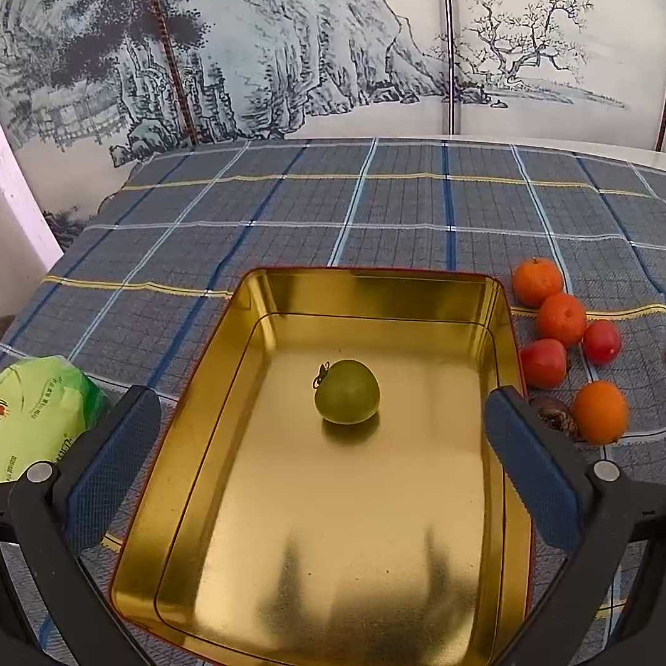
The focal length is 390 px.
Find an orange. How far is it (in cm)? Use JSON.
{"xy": [601, 415], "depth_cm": 16.3}
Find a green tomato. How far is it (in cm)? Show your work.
Position in the image: (347, 395)
Edges: (347, 359), (347, 424)
Size in pixels = 424 - 359 = 65 px
Real size ≈ 3.7 cm
Distance = focal length · real size / size in pixels = 390 · 3.7 / 65 = 22.2 cm
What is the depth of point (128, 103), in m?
0.624
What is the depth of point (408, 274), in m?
0.245
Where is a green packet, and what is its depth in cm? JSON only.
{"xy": [41, 404], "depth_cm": 18.9}
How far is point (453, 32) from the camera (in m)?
0.541
